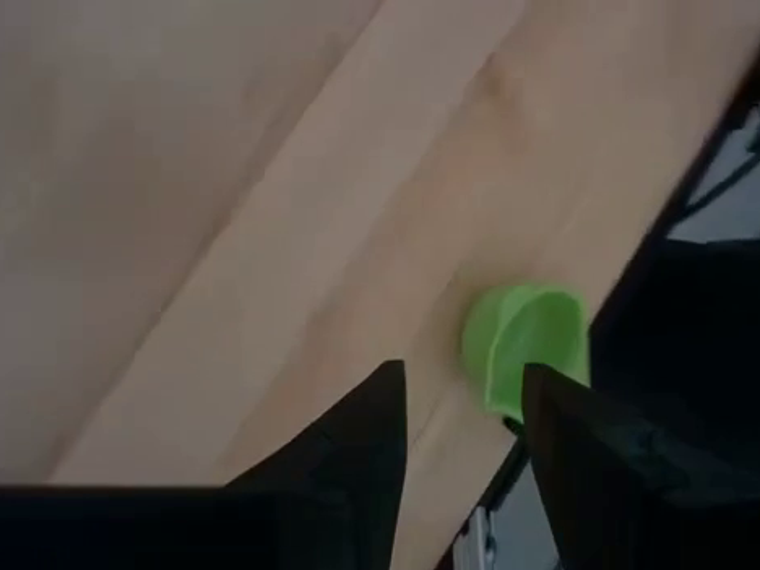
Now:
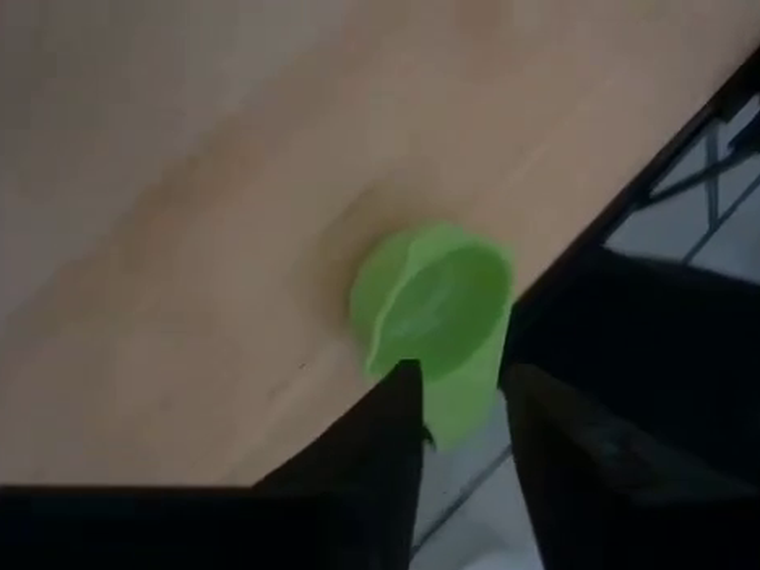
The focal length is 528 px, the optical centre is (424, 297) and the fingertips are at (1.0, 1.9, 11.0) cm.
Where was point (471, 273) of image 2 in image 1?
[550, 310]
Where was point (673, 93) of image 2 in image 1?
[683, 124]
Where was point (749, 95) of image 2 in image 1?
[751, 106]
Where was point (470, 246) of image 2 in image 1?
[541, 296]
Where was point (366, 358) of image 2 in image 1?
[484, 396]
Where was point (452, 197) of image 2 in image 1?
[523, 253]
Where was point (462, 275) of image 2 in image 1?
[542, 313]
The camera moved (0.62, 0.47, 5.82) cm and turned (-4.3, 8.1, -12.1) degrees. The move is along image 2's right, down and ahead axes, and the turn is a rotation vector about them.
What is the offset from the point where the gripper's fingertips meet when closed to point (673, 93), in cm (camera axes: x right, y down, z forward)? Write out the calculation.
Same point in image 1: (683, 124)
Lens distortion: small
With the camera's turn undone = (683, 124) rotated by (4.3, -8.1, 12.1) degrees = (634, 140)
Shift in y = 140 − 93 = 47 px
Pixels from centre = 140 − 297 = -157 px
Depth = (focal length × move down − pixels from centre × move ahead) ÷ shift = (528 × 0.47 − (-157) × 5.82) ÷ 47 = (248.16 − (-913.74)) ÷ 47 = 1161.9 ÷ 47 = 24.7 cm
Right of the camera ≈ 11.8 cm
Down from the camera ≈ -9.7 cm
Offset = (right, down, depth) − fingertips = (11.8, -9.7, 24.7) − (1.0, 1.9, 11.0) = (10.8, -11.6, 13.7) cm
Is that point where the fingertips would close? no
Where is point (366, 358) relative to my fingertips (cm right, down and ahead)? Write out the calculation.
Same point in image 1: (484, 396)
Lens distortion: small
With the camera's turn undone = (484, 396) rotated by (4.3, -8.1, 12.1) degrees = (392, 358)
Shift in x = 392 − 366 = 26 px
Pixels from centre = 392 − 424 = -32 px
Depth = (focal length × move right − pixels from centre × move ahead) ÷ shift = (528 × 0.62 − (-32) × 5.82) ÷ 26 = (327.36 − (-186.24)) ÷ 26 = 513.6 ÷ 26 = 19.8 cm
Right of the camera = (x − centre x) × depth ÷ focal length = (366 − 424) × 19.8 ÷ 528 = -2.2 cm
Down from the camera = (y − centre y) × depth ÷ focal length = (358 − 297) × 19.8 ÷ 528 = 2.3 cm
Offset = (right, down, depth) − fingertips = (-2.2, 2.3, 19.8) − (1.0, 1.9, 11.0) = (-3.2, 0.4, 8.8) cm
Is that point where the fingertips would close? no
